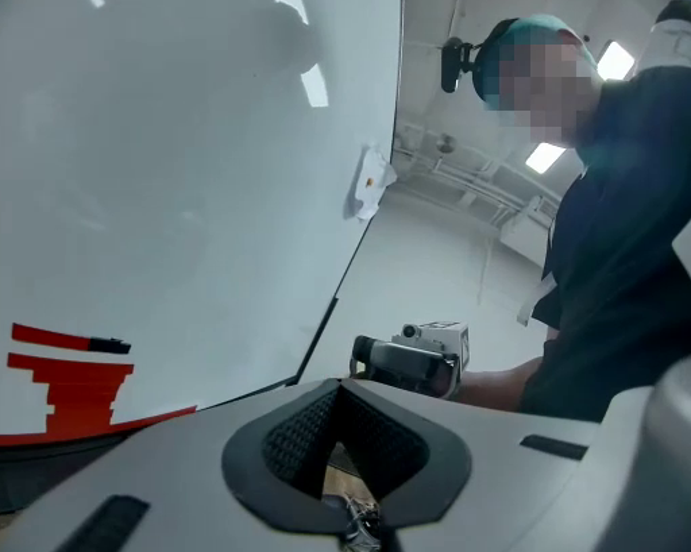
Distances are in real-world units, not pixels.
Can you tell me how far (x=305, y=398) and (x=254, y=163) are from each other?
216 millimetres

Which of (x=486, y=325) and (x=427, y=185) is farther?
(x=427, y=185)

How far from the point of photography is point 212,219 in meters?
0.166

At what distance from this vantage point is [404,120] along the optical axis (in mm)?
1726

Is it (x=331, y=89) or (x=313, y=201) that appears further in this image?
(x=313, y=201)

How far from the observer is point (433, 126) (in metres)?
1.651

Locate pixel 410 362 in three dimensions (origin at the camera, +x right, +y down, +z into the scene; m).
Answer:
(0.064, 0.084, 0.187)

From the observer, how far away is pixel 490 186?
1976 mm

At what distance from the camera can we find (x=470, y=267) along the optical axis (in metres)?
2.254

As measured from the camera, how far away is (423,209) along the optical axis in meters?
2.487

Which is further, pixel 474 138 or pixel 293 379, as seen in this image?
pixel 474 138

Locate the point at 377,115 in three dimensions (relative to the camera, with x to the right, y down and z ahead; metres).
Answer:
(0.083, -0.405, 0.435)

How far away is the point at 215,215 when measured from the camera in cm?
16.8

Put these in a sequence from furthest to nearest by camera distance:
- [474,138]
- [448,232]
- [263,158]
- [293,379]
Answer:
[448,232] → [474,138] → [293,379] → [263,158]

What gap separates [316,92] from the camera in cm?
21.5

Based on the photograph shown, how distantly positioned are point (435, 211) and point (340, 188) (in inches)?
96.92

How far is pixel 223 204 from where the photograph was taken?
172 millimetres

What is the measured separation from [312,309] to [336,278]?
0.157 metres

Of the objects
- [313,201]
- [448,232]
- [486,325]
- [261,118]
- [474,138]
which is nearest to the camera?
[261,118]

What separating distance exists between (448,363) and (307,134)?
336mm

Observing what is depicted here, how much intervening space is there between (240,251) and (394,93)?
25.21 inches

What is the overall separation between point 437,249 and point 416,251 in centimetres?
28.0

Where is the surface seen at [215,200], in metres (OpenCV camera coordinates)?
(-0.119, -0.070, 0.161)
